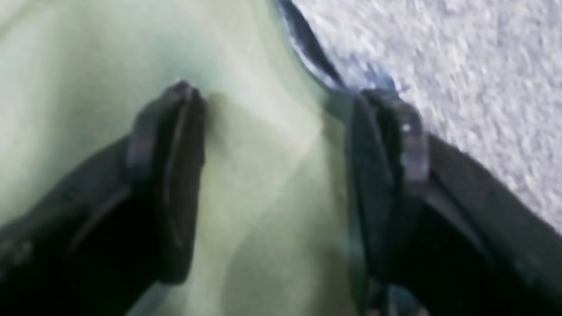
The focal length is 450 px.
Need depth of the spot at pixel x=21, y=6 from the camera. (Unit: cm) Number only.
12.7
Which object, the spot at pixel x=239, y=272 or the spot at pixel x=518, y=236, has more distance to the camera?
spot at pixel x=239, y=272
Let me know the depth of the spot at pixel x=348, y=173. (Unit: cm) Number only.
12.2
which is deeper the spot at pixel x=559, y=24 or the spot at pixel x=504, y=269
spot at pixel x=559, y=24
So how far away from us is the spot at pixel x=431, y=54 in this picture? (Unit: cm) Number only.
13.1
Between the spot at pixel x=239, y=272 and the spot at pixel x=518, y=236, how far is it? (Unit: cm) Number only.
7.0
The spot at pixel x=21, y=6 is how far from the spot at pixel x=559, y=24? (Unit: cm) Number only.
16.1
